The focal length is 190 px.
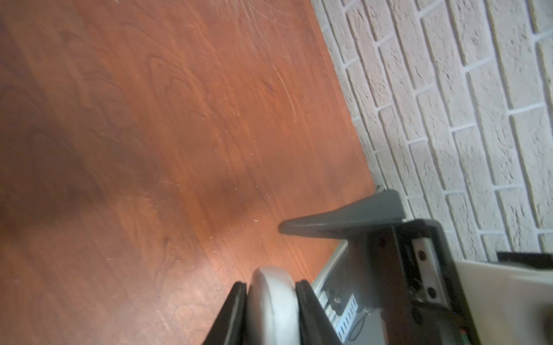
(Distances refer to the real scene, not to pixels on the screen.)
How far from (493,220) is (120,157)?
2.575 ft

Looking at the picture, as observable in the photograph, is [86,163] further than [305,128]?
No

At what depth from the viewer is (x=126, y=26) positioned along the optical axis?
0.770 ft

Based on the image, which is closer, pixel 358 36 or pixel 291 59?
pixel 291 59

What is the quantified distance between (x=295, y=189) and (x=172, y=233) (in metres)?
0.221

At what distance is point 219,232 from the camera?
266 millimetres

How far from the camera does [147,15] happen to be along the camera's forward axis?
0.253 meters

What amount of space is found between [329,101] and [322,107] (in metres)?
0.040

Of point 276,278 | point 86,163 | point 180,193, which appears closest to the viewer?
point 276,278

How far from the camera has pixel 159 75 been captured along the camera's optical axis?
0.250m

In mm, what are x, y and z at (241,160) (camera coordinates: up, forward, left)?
(25, 307, 49)

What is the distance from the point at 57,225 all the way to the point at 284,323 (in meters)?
0.228

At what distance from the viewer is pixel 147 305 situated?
0.206 meters

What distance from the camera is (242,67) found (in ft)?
1.115

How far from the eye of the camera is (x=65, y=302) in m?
0.170

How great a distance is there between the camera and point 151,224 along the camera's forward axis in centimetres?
21.9

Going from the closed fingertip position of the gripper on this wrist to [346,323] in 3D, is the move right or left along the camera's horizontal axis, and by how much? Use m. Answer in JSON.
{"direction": "right", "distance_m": 0.150}

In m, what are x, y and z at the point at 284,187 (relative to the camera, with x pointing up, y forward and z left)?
(-0.017, 0.357, -0.022)

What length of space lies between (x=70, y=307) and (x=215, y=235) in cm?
14.2

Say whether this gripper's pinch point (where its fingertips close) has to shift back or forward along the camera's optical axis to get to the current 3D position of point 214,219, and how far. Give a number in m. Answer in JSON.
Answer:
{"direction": "forward", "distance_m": 0.170}

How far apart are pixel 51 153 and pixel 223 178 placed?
0.559 feet

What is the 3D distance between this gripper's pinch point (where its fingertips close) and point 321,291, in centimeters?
32.2

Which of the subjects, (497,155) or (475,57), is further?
(497,155)

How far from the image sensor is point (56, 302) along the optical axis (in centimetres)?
16.7

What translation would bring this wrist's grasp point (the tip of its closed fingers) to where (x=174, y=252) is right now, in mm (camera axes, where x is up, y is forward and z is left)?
(-33, 134, 116)

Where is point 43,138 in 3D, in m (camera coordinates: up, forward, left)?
(0.034, 0.177, 0.211)

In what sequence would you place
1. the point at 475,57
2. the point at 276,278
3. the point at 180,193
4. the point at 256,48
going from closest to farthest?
the point at 276,278 → the point at 180,193 → the point at 256,48 → the point at 475,57
